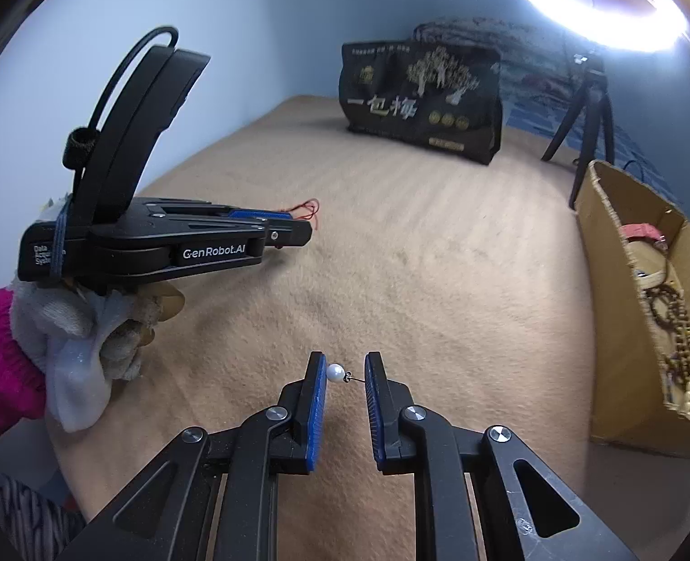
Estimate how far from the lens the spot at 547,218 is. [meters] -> 0.215 meters
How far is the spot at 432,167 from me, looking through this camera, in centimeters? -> 28.8 centimeters
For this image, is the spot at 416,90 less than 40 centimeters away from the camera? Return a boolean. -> true
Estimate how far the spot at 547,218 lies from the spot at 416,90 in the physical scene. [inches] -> 8.9 inches
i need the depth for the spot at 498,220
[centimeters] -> 21.6 centimeters
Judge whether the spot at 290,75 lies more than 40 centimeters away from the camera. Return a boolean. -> true
